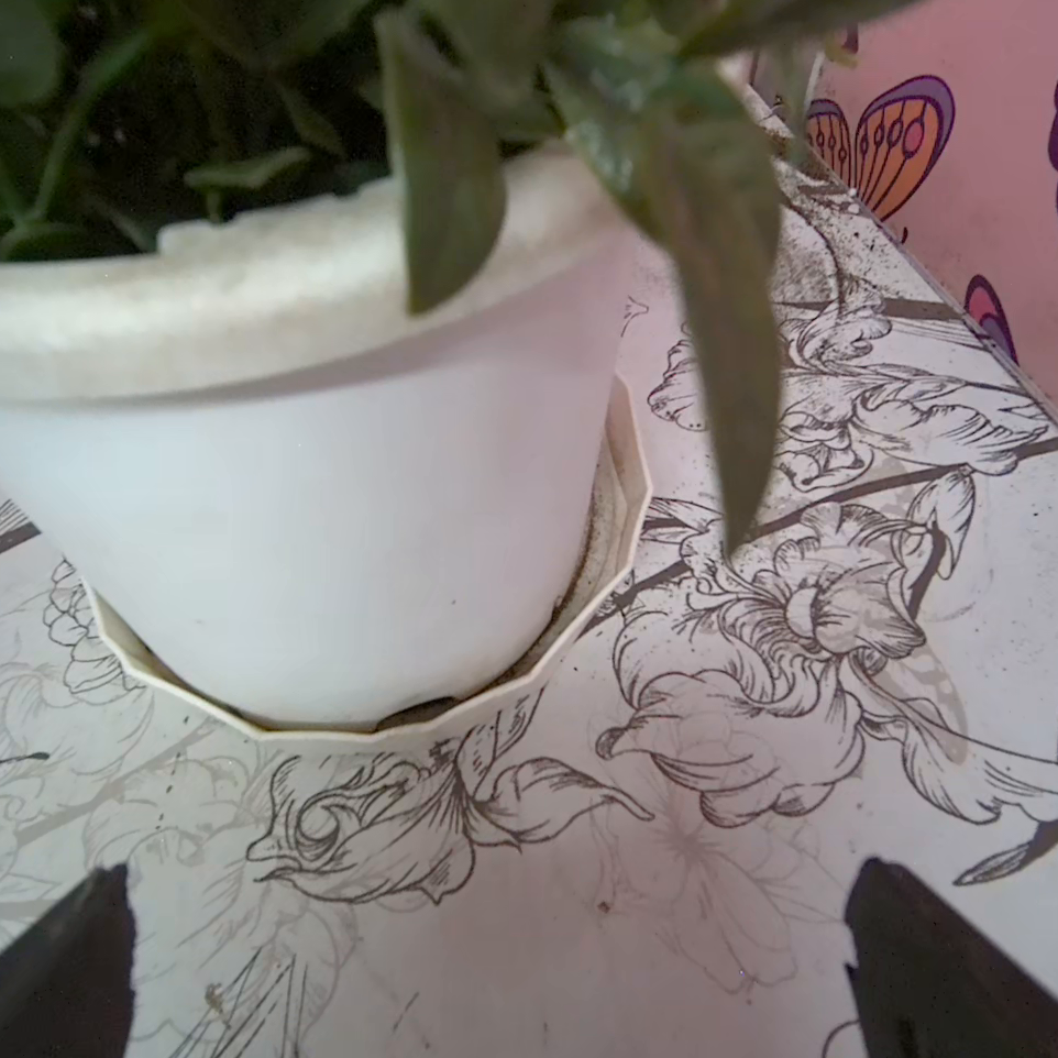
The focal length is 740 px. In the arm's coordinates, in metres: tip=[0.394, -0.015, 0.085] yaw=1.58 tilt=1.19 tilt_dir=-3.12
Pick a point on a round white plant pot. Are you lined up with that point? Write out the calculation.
Round white plant pot: pixel (276, 483)
Spot straight below the gripper: (502, 1021)
Error right in the image ≈ -0.029 m
Error up in the image ≈ 0.042 m
Image right, in the arm's axes = (cos(yaw), sin(yaw)) = (cos(1.58), sin(1.58)) = (-0.009, 1.000)
Image up, in the arm's axes = (-sin(yaw), cos(yaw)) = (-1.000, -0.009)
Move = error right · image right + error up · image up = -0.029 · (-0.009, 1.000) + 0.042 · (-1.000, -0.009) = (-0.042, -0.029) m
Target = tip + move = (0.394, -0.015) + (-0.042, -0.029) = (0.352, -0.044) m
Length of the move = √((-0.042)² + (-0.029)²) = 0.051 m
Lined up (within 0.02 m)? 0.051 ≥ 0.02, so no
